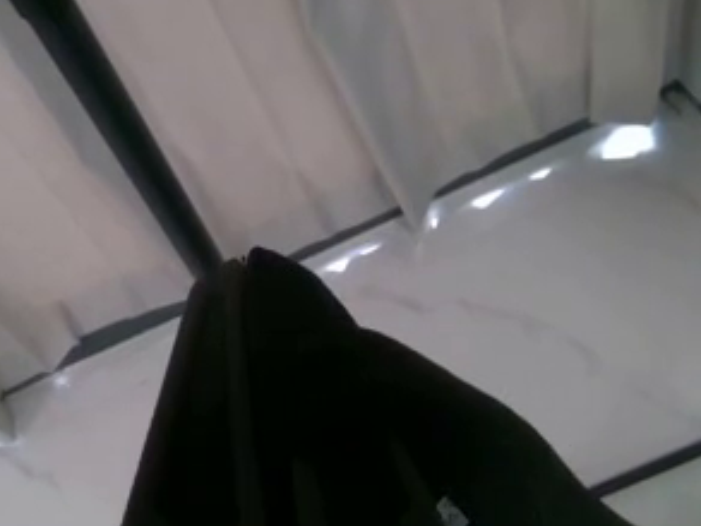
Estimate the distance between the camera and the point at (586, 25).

1.43 m

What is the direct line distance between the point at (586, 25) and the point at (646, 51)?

0.10 m

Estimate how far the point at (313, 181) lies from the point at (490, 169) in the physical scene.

0.33 m

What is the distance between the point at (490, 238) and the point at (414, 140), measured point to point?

0.22 m

